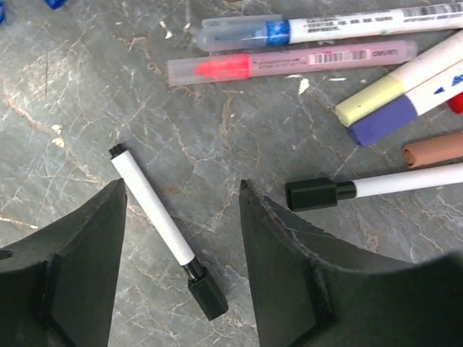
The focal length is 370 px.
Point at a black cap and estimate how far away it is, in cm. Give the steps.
Pixel: (311, 194)
Endpoints: (286, 198), (354, 188)
Size in the image = sqrt((354 - 286)^2 + (198 - 188)^2) = 69 px
Physical size ≈ 3.4 cm
Distance = focal length * physical size / size in the image = 370 * 3.4 / 69 = 18.2 cm
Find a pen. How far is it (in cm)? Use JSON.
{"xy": [252, 31], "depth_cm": 17.1}
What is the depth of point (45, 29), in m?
0.181
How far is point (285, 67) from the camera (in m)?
0.172
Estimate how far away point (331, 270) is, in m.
0.059
